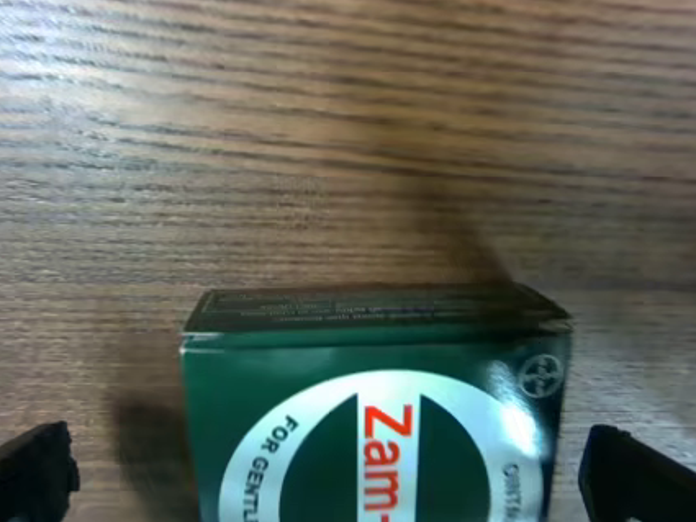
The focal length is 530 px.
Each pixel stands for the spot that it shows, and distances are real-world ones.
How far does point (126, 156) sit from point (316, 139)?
3.5 centimetres

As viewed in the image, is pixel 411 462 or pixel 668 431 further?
pixel 668 431

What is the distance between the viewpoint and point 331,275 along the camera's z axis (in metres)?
0.105

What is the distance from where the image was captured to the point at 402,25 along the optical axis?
9.4 cm

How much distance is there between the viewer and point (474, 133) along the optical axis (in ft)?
0.328

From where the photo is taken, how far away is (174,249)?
101 millimetres

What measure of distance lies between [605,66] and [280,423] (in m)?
0.086

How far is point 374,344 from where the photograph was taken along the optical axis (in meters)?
0.081

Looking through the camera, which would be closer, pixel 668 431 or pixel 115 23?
pixel 115 23

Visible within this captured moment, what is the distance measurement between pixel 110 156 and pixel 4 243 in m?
0.027

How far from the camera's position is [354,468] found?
8.6 centimetres

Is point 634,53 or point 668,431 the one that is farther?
point 668,431

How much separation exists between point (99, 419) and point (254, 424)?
0.152 feet

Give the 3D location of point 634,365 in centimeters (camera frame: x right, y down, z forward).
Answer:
(6.2, 2.3, 11.6)

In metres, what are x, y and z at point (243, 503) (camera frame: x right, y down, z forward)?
(-0.017, 0.040, 0.087)

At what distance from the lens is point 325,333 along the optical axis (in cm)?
8.1

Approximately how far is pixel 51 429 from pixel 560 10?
115 mm

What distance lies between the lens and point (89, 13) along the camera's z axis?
0.089 m

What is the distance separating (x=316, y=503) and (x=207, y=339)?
0.033 metres

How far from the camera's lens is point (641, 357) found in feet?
0.378

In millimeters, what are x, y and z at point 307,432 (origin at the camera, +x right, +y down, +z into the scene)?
(-7, 27, 84)
